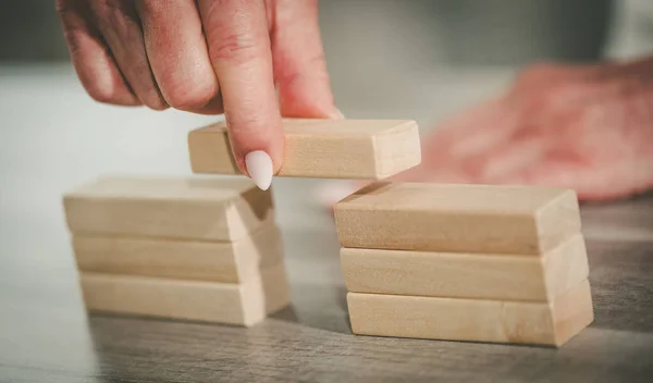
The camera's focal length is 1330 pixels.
the wooden block near (473, 317) to the stack of wooden blocks near (464, 263) straight line: 1.8 centimeters
the wooden block near (473, 317) z distance from camera: 41.6 centimeters
depth order pixel (269, 285) vs pixel (485, 261) - farther: pixel (269, 285)
pixel (269, 285) / pixel (272, 127) distance: 6.7 centimeters
the stack of wooden blocks near (464, 263) z distance from camera: 41.1 centimeters
